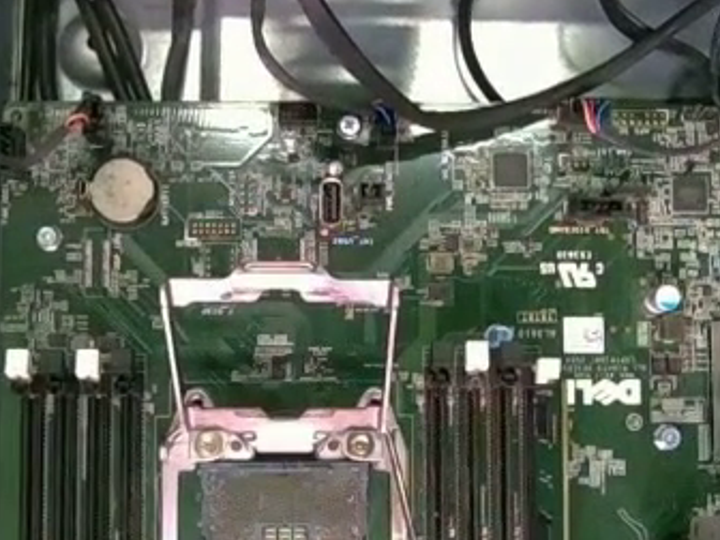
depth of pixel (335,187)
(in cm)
26.5 cm
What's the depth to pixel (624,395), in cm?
26.9 cm
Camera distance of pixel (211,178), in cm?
27.1 cm
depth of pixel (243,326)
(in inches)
10.5 in
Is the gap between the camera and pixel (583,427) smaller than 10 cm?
No
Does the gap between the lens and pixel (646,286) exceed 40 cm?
No
